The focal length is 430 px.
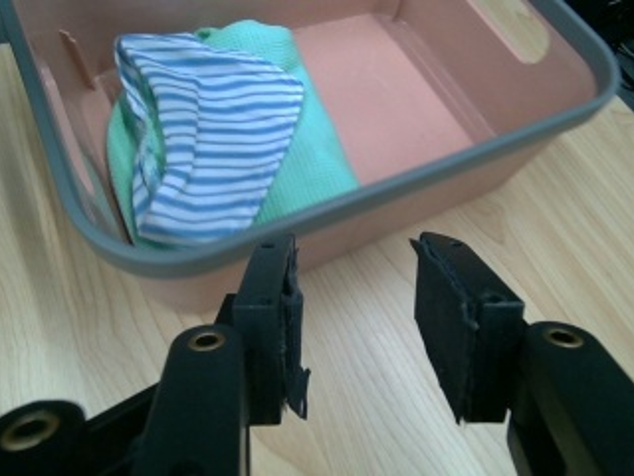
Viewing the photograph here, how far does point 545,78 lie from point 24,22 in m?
0.28

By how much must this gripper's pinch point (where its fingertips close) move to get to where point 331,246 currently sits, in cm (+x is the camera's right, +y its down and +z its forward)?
(-0.2, -0.2, 11.1)

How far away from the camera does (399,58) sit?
32.4 centimetres

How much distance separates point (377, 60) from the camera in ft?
1.05

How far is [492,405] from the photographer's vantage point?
78 mm

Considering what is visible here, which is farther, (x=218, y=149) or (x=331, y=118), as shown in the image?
(x=331, y=118)

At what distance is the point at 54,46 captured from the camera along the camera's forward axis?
0.23 m

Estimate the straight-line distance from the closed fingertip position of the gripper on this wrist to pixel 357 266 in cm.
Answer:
13.6

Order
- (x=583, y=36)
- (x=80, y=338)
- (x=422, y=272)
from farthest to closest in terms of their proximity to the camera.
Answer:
1. (x=583, y=36)
2. (x=80, y=338)
3. (x=422, y=272)

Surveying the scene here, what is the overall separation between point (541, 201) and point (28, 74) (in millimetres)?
293

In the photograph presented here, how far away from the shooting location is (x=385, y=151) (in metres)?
0.28

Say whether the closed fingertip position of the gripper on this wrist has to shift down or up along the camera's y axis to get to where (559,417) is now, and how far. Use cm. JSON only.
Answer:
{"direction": "down", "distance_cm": 1.7}

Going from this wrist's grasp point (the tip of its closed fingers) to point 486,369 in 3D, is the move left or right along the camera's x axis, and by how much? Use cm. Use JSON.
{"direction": "right", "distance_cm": 2.0}

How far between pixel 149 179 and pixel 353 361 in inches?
5.64

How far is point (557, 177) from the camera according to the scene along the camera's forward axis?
30.0cm

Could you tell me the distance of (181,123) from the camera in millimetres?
227

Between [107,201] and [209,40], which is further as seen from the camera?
[209,40]

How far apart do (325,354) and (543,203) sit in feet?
0.60

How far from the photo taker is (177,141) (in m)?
0.22

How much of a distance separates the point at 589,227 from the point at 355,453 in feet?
0.70

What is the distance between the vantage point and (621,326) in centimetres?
25.6

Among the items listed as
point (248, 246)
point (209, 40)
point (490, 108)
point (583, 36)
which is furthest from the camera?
point (490, 108)

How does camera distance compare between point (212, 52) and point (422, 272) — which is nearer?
point (422, 272)

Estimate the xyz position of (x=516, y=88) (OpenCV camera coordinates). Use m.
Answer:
(0.130, -0.097, 0.278)

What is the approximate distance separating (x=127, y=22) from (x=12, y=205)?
0.410ft

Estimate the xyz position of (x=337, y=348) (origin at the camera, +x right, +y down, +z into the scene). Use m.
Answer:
(0.011, 0.057, 0.225)

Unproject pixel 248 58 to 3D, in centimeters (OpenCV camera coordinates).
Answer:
(-4.1, -10.8, 26.0)
